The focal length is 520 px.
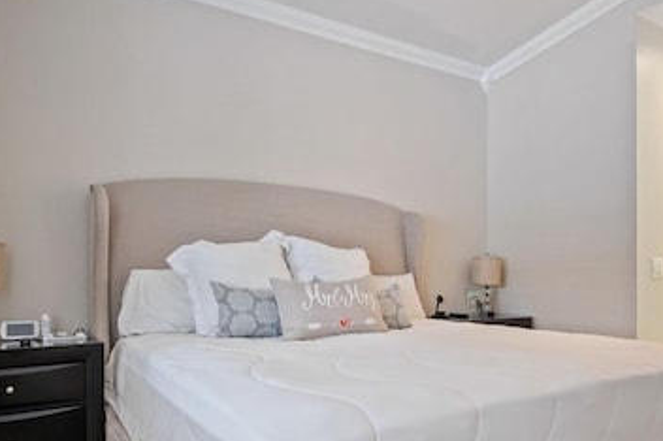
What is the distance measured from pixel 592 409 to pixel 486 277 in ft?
8.61

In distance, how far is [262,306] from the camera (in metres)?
2.51

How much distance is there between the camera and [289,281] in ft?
8.28

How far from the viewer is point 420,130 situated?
412 cm

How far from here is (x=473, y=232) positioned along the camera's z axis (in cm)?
428

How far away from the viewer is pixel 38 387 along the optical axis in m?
2.22

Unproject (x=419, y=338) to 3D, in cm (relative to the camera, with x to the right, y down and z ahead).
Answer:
(40, 54, 233)

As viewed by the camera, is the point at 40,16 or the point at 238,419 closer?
the point at 238,419

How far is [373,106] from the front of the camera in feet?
12.8

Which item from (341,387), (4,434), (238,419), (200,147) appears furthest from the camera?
(200,147)

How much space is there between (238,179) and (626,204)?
2.46 metres

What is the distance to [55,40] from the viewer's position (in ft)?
9.59

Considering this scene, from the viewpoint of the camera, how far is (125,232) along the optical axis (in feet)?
9.35

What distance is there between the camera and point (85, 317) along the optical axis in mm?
2810

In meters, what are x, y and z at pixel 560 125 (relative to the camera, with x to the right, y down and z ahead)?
(1.66, -0.67, 3.79)

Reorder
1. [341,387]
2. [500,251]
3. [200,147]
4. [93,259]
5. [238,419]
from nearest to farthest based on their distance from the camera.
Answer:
[238,419] < [341,387] < [93,259] < [200,147] < [500,251]

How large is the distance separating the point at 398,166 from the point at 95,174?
207 centimetres

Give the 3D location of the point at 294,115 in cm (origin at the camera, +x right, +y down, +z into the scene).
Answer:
(-24, -68, 356)

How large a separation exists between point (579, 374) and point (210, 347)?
134 cm

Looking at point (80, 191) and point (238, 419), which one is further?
point (80, 191)

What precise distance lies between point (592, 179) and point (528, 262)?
0.79 meters

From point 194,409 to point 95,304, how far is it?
159cm

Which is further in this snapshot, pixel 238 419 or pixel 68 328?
pixel 68 328
